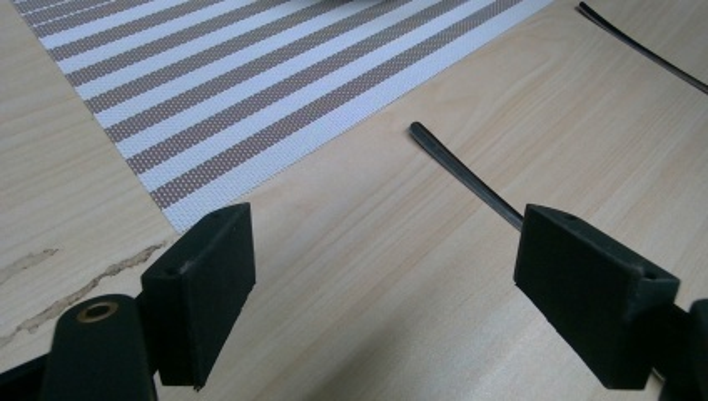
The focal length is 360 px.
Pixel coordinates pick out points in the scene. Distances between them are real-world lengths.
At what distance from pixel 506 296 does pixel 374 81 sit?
0.445 ft

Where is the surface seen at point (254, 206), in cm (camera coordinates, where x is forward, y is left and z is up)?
(16.5, 4.5, -0.2)

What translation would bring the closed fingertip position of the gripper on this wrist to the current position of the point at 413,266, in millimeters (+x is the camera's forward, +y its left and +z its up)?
(45, -16, -21)

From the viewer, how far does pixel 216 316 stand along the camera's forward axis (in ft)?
0.241

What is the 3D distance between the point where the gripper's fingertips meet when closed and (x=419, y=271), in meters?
0.054

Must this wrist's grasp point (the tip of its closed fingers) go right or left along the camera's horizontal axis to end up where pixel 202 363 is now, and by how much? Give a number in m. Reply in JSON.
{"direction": "left", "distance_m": 0.038}

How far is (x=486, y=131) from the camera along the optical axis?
0.203 meters

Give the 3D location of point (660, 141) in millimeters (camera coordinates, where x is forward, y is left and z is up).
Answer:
(215, -183, 36)

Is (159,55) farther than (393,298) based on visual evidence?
Yes

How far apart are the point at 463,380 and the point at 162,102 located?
19.2 centimetres

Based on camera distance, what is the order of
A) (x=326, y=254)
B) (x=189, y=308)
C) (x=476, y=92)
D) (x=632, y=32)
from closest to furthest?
(x=189, y=308) → (x=326, y=254) → (x=476, y=92) → (x=632, y=32)

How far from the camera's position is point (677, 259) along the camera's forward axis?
0.577 feet

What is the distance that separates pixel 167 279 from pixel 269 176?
11.4 cm

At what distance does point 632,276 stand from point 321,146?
143 mm

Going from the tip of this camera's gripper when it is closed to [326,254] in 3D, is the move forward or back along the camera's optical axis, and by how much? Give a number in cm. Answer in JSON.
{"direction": "forward", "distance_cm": 4.4}

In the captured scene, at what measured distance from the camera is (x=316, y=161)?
0.592ft

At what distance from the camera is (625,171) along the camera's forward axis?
20.0 centimetres

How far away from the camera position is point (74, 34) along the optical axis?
20.5 centimetres

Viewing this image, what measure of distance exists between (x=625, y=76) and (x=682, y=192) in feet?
0.298

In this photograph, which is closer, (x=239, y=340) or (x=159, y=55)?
(x=239, y=340)

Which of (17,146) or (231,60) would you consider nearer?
(17,146)

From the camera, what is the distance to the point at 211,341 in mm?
71

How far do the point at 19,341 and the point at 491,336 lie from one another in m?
0.177

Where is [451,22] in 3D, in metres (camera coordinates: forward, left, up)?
(0.247, -0.067, 0.122)

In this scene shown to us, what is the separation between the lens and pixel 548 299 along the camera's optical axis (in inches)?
3.48

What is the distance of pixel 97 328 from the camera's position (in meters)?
0.057

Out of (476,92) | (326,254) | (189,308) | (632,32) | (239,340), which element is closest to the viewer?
(189,308)
